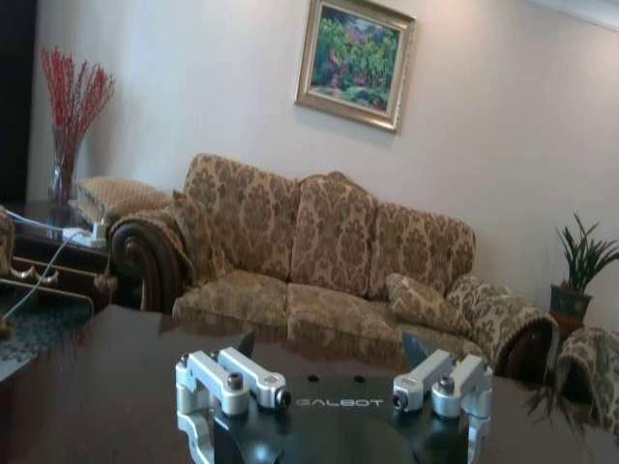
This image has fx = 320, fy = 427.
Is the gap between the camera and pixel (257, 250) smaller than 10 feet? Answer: Yes
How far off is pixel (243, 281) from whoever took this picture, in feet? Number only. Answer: 5.7
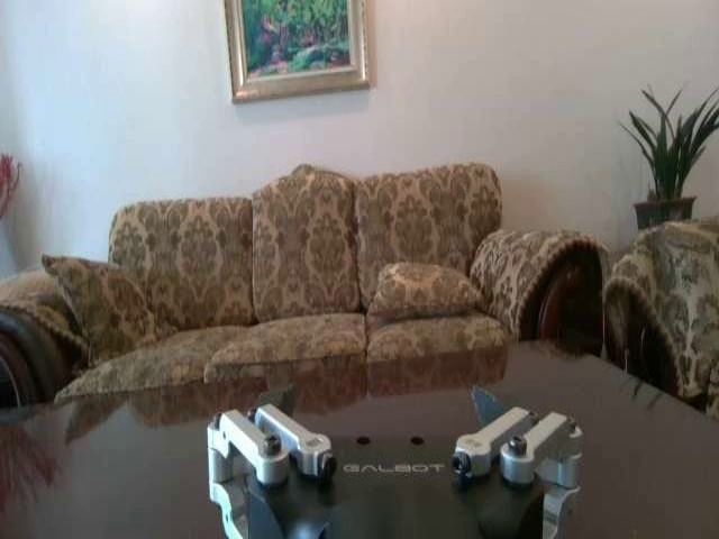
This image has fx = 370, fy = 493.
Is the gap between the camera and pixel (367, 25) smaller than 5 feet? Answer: No
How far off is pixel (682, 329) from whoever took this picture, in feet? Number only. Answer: 3.2
